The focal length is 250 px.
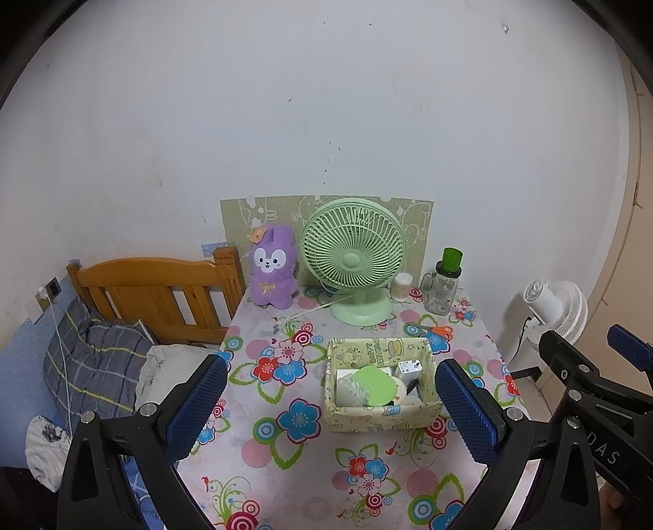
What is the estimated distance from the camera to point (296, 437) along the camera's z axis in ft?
1.29

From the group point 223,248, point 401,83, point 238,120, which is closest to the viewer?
point 401,83

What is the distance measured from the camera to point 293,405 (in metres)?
0.45

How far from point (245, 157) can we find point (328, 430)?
2.157 feet

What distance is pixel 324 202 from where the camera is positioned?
2.115ft

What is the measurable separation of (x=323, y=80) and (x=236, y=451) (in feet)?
2.67

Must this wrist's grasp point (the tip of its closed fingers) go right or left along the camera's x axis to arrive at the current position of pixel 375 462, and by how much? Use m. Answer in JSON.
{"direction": "right", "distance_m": 0.079}

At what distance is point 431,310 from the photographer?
673mm

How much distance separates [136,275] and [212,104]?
645mm

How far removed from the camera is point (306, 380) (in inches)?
19.68

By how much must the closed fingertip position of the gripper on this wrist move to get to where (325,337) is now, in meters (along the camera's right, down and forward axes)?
(-0.011, 0.093, 0.477)

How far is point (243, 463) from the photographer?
13.31 inches

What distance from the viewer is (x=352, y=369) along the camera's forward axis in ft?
1.65

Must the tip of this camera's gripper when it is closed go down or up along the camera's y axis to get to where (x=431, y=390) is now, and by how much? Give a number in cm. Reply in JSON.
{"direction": "down", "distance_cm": 15.2}

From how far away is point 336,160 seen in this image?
0.58 metres

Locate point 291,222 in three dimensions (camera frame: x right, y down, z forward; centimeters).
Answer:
(-10.6, -17.3, 67.6)

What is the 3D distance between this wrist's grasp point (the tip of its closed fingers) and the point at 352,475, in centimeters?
34.7

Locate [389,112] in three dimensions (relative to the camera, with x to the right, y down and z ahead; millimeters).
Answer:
(149, -429, 502)

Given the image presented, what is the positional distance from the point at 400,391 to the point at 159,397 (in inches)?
22.78

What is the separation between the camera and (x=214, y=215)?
2.157 ft

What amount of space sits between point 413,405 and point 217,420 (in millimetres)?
364

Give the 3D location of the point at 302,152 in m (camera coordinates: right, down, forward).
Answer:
(-0.068, -0.335, 0.566)

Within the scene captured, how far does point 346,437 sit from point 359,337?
26.2cm

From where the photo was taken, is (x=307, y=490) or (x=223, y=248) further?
(x=223, y=248)

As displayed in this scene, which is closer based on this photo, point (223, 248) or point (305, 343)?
point (305, 343)

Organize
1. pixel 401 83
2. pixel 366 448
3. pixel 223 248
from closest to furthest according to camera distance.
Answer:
pixel 366 448 → pixel 401 83 → pixel 223 248
